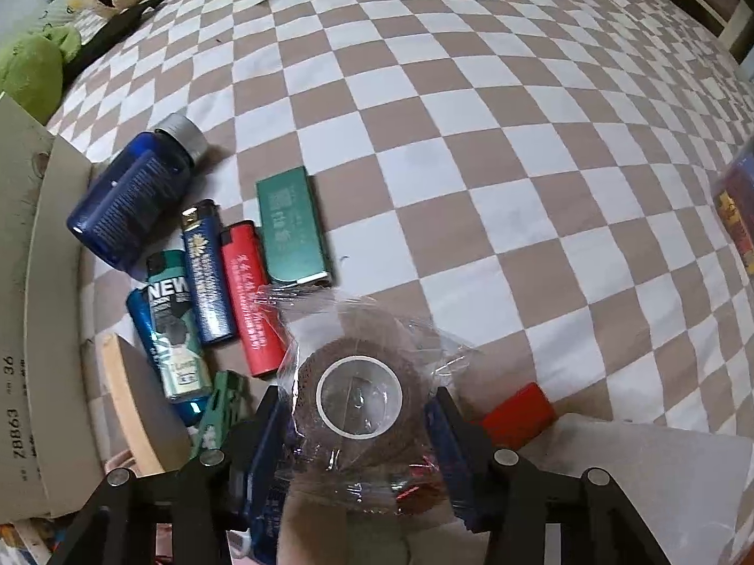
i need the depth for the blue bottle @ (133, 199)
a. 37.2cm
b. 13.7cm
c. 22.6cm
b
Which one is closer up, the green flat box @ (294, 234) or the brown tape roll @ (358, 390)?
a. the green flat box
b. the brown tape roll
b
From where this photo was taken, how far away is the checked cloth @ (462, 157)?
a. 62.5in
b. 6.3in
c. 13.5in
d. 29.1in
b
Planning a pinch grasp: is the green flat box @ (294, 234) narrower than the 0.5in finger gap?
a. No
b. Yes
a
